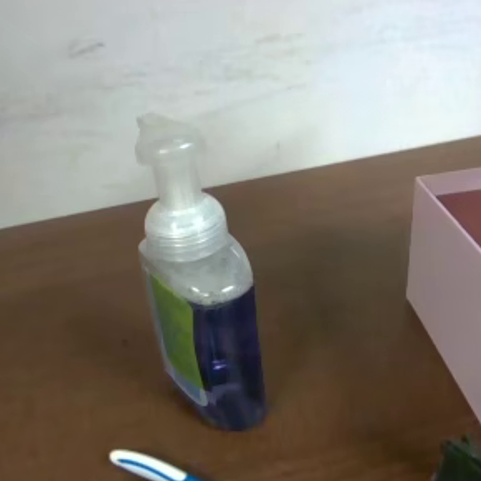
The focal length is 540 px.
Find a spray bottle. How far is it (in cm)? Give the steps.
Location: (193, 257)
Edges: (147, 281), (248, 261)
Span in the image = sqrt((248 - 147)^2 + (281 - 261)^2) = 103 px
Actual span ≈ 5.2 cm
Depth = focal length * actual span / span in the image = 540 * 5.2 / 103 = 27.3 cm
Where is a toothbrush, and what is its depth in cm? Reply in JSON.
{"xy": [137, 463], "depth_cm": 29.6}
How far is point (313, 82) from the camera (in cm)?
57.4
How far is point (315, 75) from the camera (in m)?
0.571
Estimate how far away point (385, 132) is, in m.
0.610
